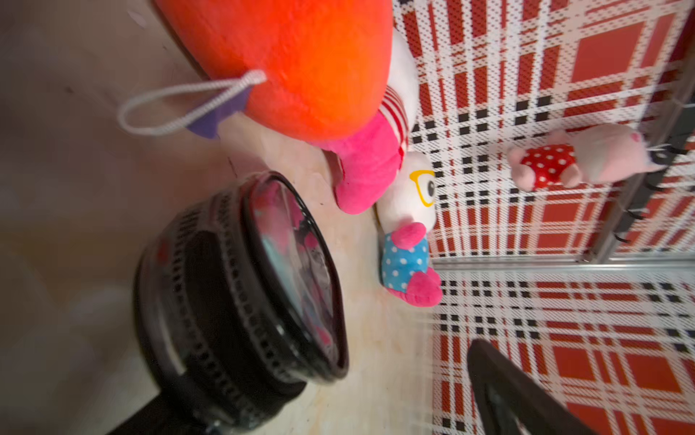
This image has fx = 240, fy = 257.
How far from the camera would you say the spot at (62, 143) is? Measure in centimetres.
~8.3 centimetres
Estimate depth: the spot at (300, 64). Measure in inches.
~3.6 inches
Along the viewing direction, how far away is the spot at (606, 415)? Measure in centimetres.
~54.1 centimetres
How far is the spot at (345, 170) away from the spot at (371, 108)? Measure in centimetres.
~8.4 centimetres
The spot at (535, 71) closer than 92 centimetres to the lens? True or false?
true
